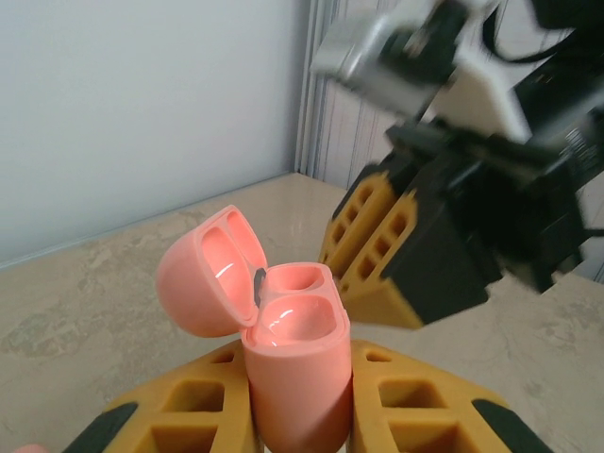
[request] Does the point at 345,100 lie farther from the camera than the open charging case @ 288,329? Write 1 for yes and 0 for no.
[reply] 1
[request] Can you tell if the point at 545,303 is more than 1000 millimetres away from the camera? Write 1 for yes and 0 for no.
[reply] 0
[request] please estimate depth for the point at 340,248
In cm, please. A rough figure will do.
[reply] 18 centimetres
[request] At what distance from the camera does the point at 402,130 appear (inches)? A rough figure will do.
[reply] 8 inches
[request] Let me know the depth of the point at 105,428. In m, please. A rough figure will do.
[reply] 0.06 metres
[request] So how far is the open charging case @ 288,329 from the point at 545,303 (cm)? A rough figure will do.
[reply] 58 centimetres
